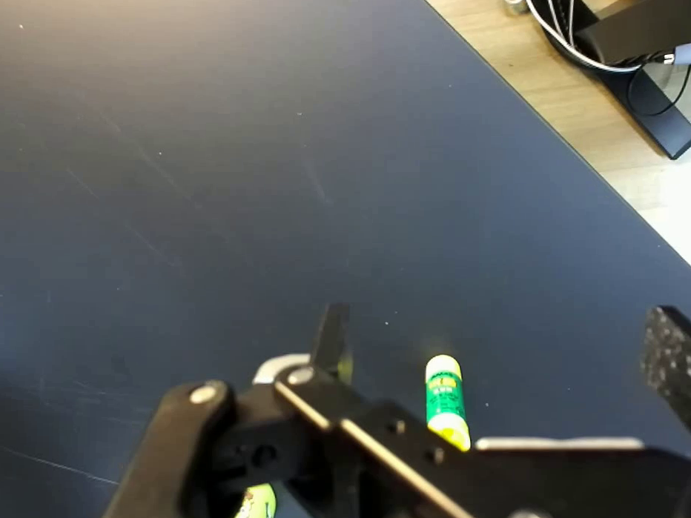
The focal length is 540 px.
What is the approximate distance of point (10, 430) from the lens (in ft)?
1.858

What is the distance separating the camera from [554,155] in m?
0.420

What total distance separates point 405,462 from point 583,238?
402mm

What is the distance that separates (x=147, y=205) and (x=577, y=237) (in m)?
0.362

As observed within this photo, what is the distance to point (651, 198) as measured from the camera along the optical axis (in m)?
1.105

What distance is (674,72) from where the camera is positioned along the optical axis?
1.033m

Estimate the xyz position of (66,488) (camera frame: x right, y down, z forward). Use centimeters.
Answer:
(-28.0, 23.2, 57.8)

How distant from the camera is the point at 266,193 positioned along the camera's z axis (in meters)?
0.463

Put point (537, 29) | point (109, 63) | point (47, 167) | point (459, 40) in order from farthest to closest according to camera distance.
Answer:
point (537, 29) > point (47, 167) > point (109, 63) > point (459, 40)

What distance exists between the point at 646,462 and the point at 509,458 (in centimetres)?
2.3

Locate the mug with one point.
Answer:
[261,506]

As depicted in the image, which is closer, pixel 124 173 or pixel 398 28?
pixel 398 28

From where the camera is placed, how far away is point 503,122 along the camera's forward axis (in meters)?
0.419

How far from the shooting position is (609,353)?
45.8cm

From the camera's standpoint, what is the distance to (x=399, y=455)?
0.273 feet

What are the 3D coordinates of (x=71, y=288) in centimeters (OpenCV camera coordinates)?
(-24.3, 2.7, 51.3)

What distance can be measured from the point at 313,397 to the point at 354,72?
36.2 centimetres

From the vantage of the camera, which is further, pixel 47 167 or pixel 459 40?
pixel 47 167
